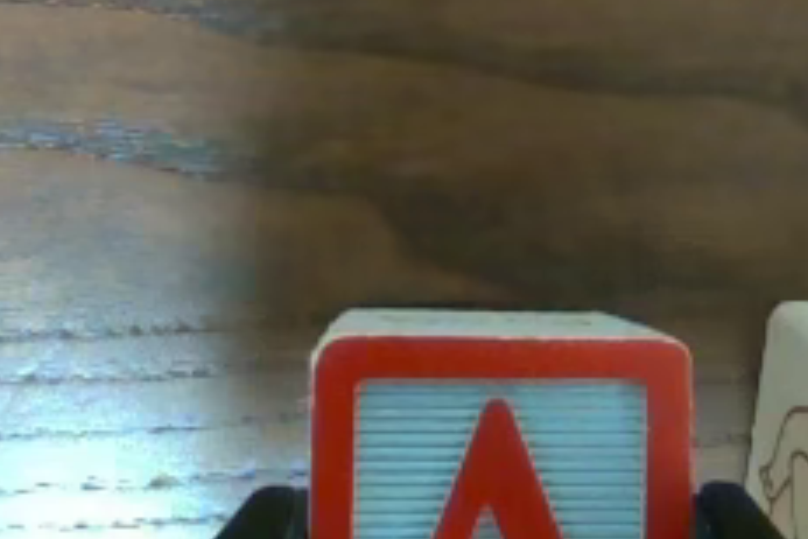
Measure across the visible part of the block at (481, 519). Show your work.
Real size ≈ 2.8 cm
Endpoints: (313, 519), (687, 519)
Size in the image = 687 - 313 = 374 px
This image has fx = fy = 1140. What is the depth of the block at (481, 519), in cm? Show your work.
Distance from the camera = focal length · real size / size in the image = 1140 · 2.8 / 374 = 8.5 cm
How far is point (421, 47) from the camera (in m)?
0.116
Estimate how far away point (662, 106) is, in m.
0.119
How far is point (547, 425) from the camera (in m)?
0.086
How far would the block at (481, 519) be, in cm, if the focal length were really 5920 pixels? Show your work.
Distance from the camera = focal length · real size / size in the image = 5920 · 2.8 / 374 = 44.3 cm
